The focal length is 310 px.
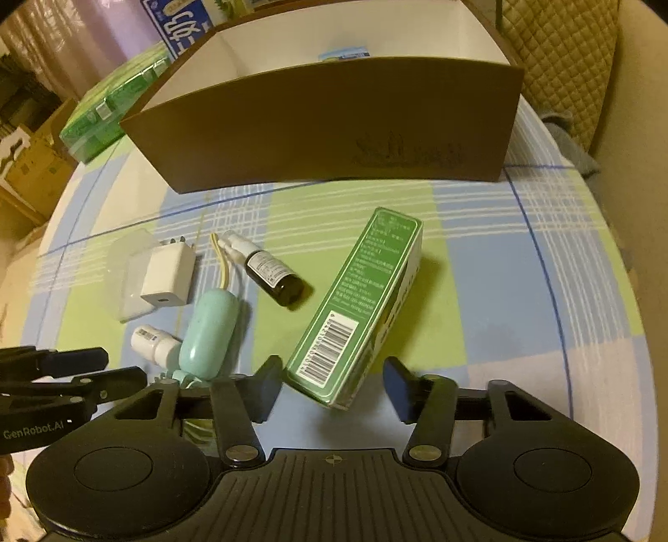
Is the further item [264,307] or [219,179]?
[219,179]

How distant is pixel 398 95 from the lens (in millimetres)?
179

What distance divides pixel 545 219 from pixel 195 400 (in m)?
0.27

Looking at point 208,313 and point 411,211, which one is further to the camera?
point 411,211

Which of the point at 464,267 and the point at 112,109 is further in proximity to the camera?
the point at 112,109

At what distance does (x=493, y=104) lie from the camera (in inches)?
6.57

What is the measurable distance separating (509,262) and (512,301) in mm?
32

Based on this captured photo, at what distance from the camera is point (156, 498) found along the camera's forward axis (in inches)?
1.55

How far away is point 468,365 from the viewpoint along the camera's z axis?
18.4 centimetres

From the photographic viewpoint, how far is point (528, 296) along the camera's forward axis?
0.630 ft

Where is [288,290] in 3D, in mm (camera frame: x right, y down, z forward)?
(-31, 1, 214)

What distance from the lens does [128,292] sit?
0.28 metres

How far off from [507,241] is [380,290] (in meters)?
0.14

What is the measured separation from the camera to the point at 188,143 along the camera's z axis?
0.24 metres

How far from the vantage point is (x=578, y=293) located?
0.18 meters

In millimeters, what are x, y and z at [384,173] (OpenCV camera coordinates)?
(44, -101, 256)

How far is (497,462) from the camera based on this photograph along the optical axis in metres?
0.05

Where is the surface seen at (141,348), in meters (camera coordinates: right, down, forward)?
(-0.154, 0.048, 0.213)

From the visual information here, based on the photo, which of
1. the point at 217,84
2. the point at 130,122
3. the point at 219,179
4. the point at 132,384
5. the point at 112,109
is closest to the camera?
the point at 132,384

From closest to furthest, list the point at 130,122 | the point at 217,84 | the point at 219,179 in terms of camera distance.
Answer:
the point at 217,84 < the point at 130,122 < the point at 219,179

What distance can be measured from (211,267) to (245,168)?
0.10 metres

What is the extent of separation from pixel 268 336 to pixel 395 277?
0.385 ft

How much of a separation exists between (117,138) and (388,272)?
0.60 m
